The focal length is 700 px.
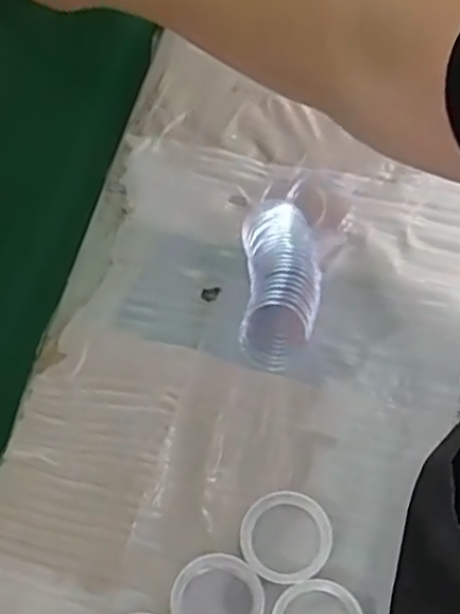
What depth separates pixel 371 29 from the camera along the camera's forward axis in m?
0.369

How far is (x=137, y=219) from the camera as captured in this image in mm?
500

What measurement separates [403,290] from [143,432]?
194mm

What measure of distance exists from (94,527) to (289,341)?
169 millimetres

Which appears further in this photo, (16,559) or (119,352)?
(119,352)

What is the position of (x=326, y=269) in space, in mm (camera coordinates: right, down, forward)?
(65, -22, 476)

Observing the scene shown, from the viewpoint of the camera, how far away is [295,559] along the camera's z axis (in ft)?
1.313

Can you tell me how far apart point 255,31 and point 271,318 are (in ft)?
0.538

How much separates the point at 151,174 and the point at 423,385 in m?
0.238

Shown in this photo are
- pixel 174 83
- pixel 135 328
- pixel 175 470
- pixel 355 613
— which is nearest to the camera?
pixel 355 613

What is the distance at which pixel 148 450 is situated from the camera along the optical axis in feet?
1.403

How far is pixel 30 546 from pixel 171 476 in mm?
93

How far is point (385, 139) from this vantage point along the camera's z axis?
1.269 ft

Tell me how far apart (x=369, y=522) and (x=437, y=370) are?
0.359ft

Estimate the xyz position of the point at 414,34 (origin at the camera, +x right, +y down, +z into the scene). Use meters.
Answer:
(0.088, -0.126, 0.352)

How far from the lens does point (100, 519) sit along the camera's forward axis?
41.1cm

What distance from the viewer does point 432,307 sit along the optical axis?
18.19 inches

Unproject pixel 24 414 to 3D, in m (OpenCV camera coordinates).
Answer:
(-0.129, 0.070, 0.442)

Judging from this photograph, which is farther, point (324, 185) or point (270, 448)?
point (324, 185)

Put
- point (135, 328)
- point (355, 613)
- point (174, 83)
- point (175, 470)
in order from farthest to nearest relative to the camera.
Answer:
point (174, 83)
point (135, 328)
point (175, 470)
point (355, 613)

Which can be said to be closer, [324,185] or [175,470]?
[175,470]

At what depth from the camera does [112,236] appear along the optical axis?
1.628ft

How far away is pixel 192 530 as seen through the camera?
40.7 cm
